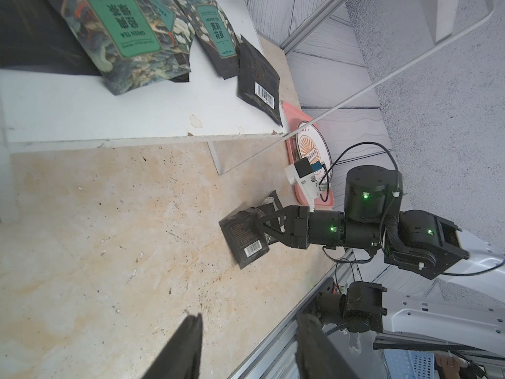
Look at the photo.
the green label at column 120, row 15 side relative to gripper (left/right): left
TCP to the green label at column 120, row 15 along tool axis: 4.7 in
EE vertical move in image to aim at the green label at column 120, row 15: up
